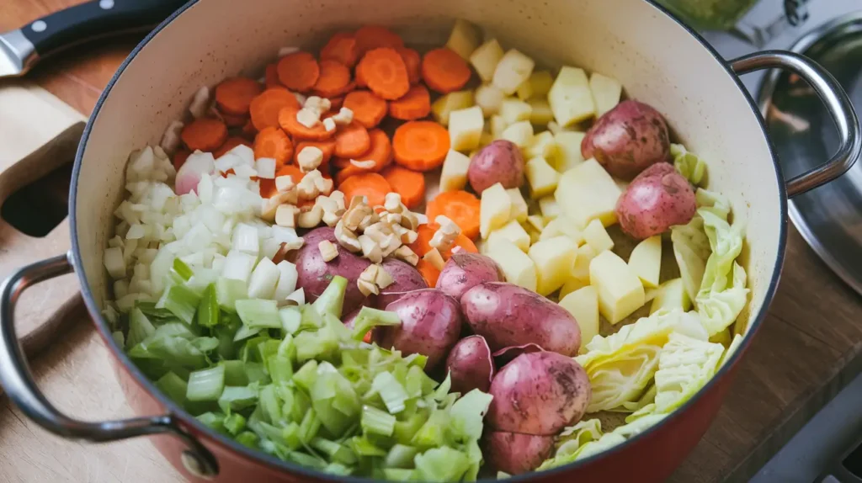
Okay, and how long is the diced yellow potato at x=615, y=287? Use mm. -> 26 mm
Okay, and how long is the red potato skin at x=518, y=319? Use mm. -> 44 mm
In the real world, how wide is the sliced carrot at x=421, y=145? Use mm. -> 22 mm
